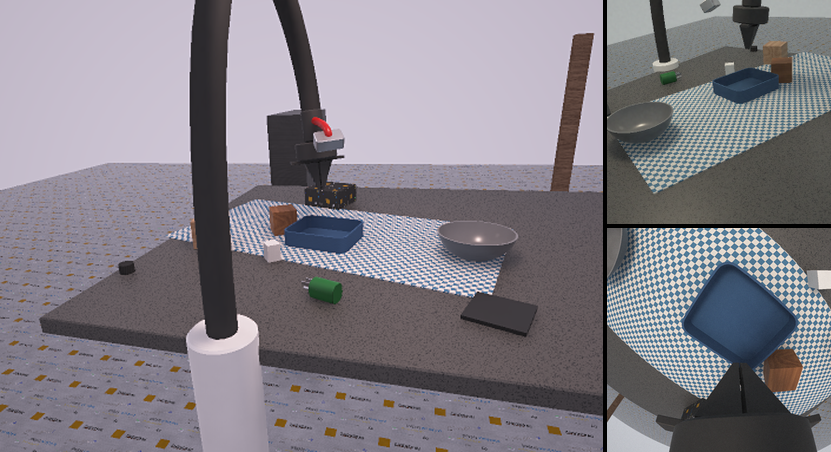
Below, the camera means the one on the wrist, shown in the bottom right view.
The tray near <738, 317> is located 105 mm from the end effector's fingertips.
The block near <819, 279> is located 155 mm from the end effector's fingertips.
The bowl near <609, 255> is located 332 mm from the end effector's fingertips.
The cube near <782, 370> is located 99 mm from the end effector's fingertips.
